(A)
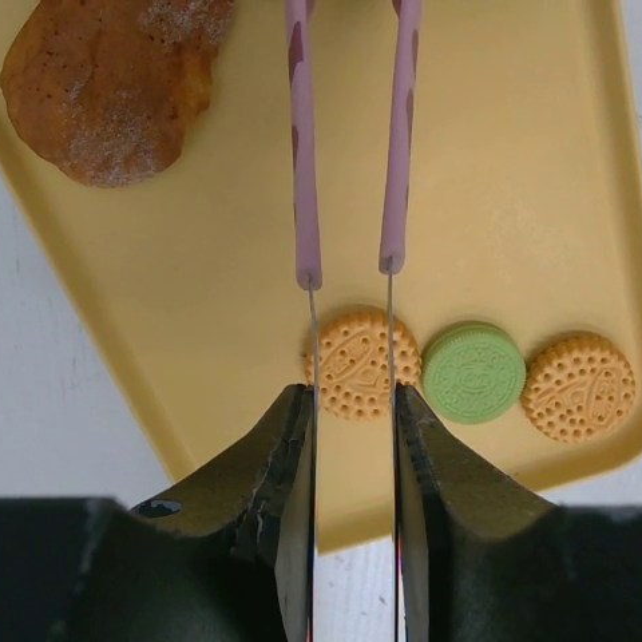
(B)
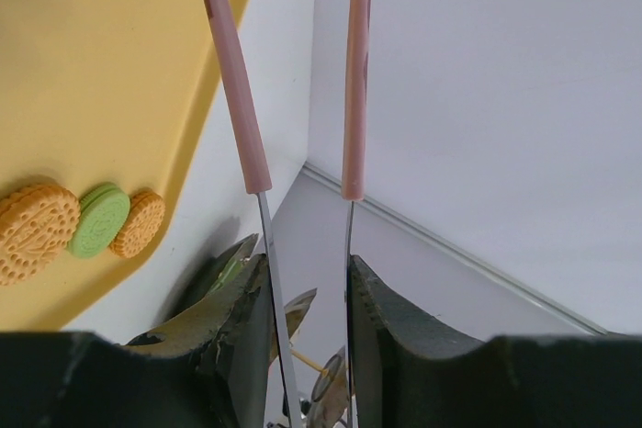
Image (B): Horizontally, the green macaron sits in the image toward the left.
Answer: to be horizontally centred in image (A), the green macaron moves left.
